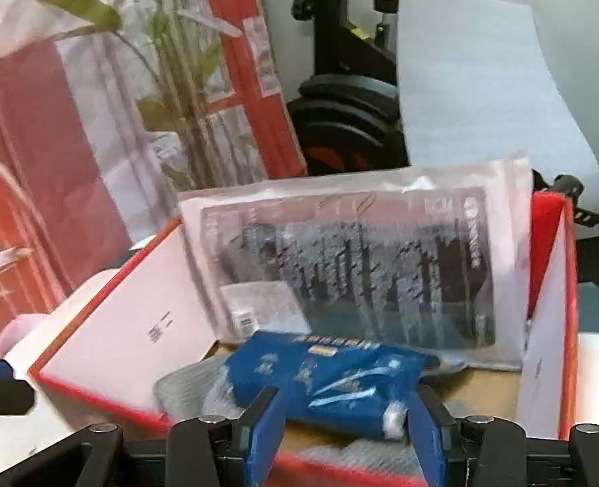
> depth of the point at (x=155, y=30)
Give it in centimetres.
The z-distance from the camera to the point at (x=155, y=30) is 66.6 cm.
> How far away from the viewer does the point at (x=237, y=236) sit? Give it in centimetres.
In camera coordinates, the point at (x=237, y=236) has a depth of 38.5 cm.
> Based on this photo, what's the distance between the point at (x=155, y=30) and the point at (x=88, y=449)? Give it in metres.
The point at (x=155, y=30) and the point at (x=88, y=449) sit about 0.706 m from each other.
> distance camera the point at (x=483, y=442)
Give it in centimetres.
The point at (x=483, y=442) lies at roughly 8.2 cm from the camera.
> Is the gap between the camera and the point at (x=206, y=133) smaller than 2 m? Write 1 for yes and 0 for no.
1
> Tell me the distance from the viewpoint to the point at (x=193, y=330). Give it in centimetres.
In camera coordinates, the point at (x=193, y=330) has a depth of 42.3 cm.
